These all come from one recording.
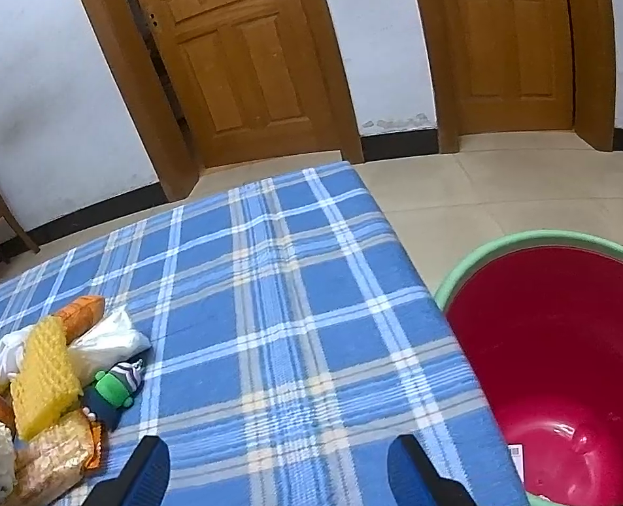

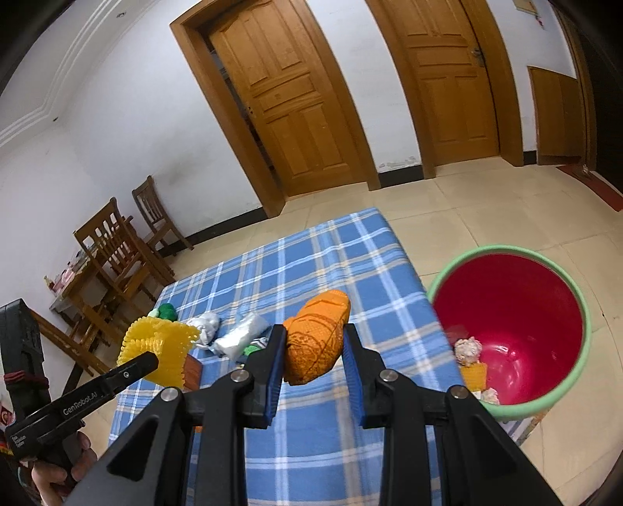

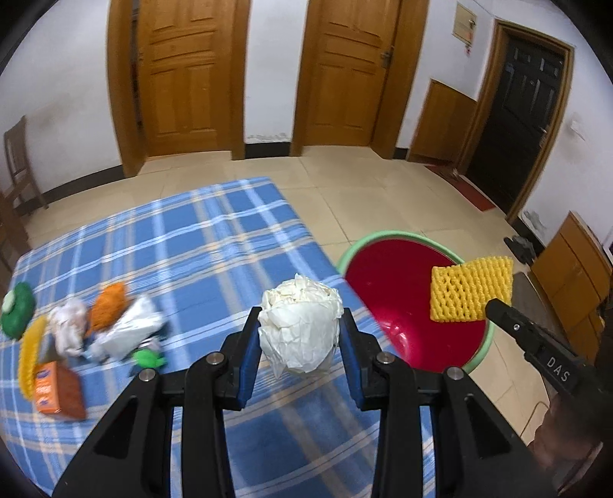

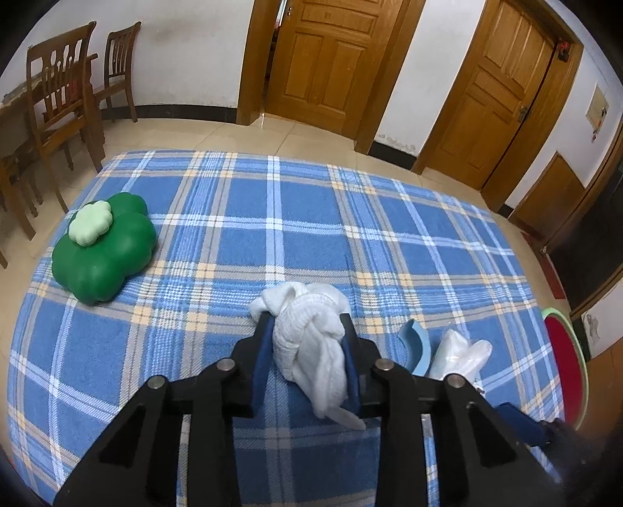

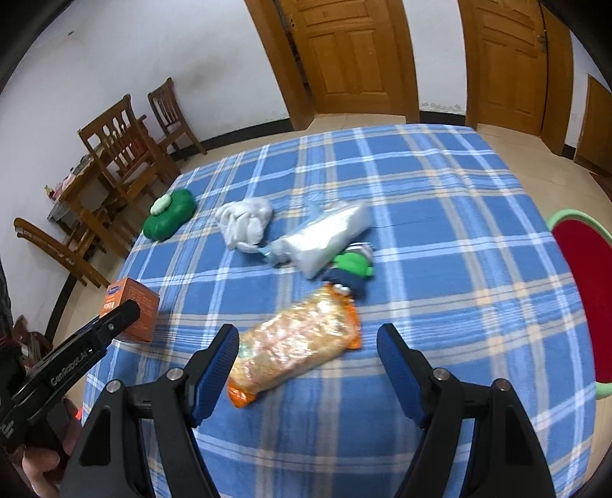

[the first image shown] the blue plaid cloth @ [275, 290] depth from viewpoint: 0.280m
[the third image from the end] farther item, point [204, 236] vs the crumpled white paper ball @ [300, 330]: Point [204, 236]
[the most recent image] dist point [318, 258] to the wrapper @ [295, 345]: 0.066m
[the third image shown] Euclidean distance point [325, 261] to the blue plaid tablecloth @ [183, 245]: 0.176m
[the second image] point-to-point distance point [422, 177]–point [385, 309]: 1.688m
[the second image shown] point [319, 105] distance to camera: 1.520m
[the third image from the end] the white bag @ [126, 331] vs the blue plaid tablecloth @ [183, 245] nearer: The white bag
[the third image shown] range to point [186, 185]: 1.344m
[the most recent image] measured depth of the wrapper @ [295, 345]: 0.138m
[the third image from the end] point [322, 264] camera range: 0.268m
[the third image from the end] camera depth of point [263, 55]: 1.094m
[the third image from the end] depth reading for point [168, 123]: 1.460m
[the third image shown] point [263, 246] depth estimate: 0.278m
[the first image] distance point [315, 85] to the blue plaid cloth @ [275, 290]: 1.743m
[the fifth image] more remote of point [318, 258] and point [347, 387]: Point [318, 258]
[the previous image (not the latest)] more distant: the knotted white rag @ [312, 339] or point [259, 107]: Point [259, 107]
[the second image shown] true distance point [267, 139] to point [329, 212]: 0.911m
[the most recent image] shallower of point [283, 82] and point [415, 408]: Point [415, 408]
